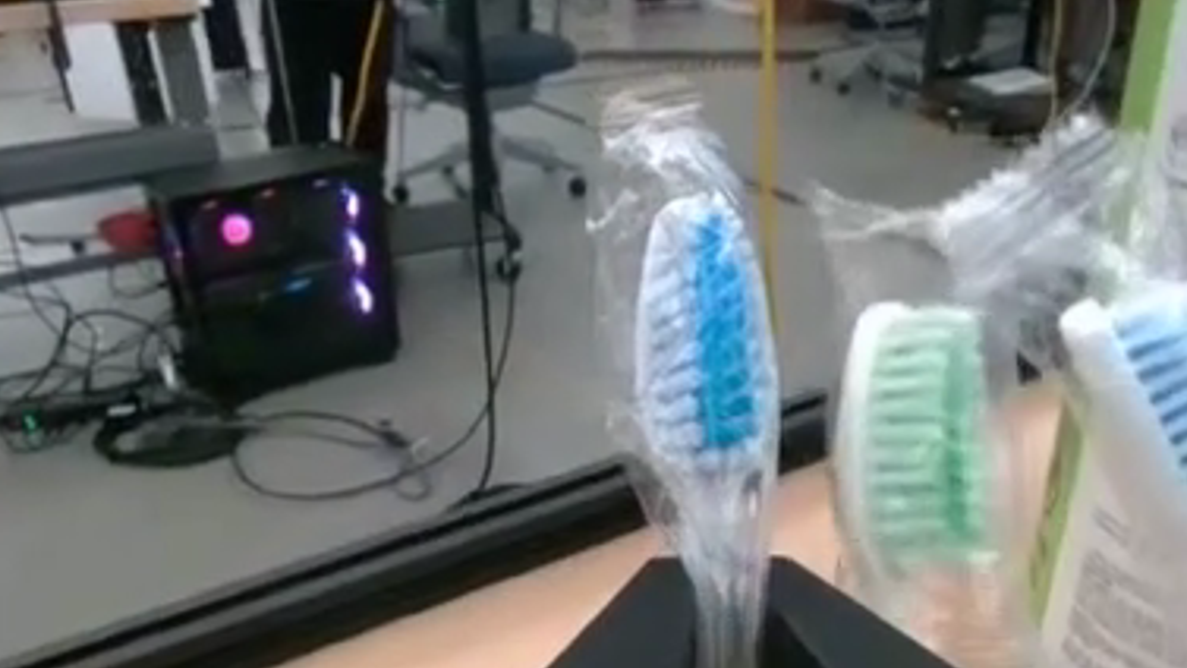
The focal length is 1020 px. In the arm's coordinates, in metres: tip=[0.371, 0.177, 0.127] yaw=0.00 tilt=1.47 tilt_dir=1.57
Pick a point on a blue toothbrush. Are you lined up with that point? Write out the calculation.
Blue toothbrush: pixel (706, 341)
Going straight down, the gripper lands at: (716, 591)
Error right in the image ≈ -0.001 m
Error up in the image ≈ 0.007 m
Image right, in the arm's axes = (cos(yaw), sin(yaw)) = (cos(0.00), sin(0.00)) = (1.000, 0.000)
Image up, in the arm's axes = (-sin(yaw), cos(yaw)) = (0.000, 1.000)
Move = error right * image right + error up * image up = -0.001 * (1.000, 0.000) + 0.007 * (0.000, 1.000) = (-0.001, 0.007) m
New position = tip + move = (0.371, 0.177) + (-0.001, 0.007) = (0.370, 0.184) m
Distance to move = sqrt((-0.001)^2 + 0.007^2) = 0.007 m
Lined up (within 0.02 m)? 0.007 < 0.02, so yes
